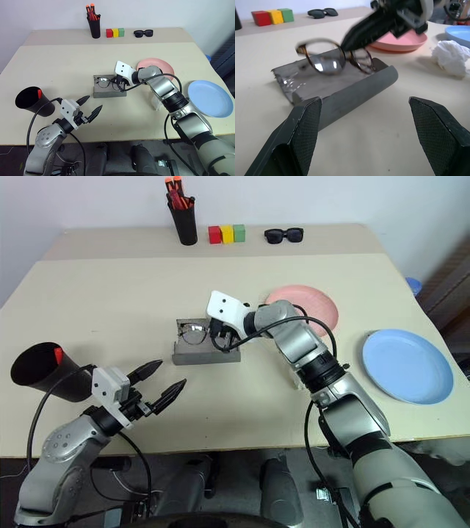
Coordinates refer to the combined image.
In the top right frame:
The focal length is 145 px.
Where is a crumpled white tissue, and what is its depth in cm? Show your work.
Position in the image: (451, 55)
Edges: (451, 40), (451, 74)
Size in the image = 74 - 40 = 34 px
Physical size: about 6.7 cm
Distance = focal length * physical size / size in the image = 145 * 6.7 / 34 = 28.6 cm
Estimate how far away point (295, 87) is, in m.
0.221
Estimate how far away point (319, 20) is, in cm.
57.8
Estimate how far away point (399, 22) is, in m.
0.184
